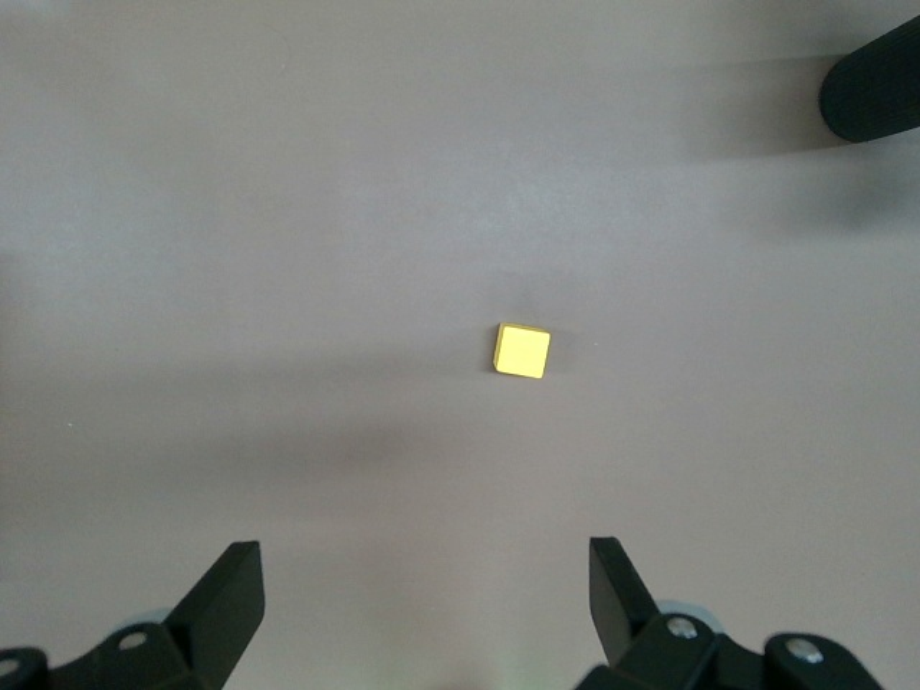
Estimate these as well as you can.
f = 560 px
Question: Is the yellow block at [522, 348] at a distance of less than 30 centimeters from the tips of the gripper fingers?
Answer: No.

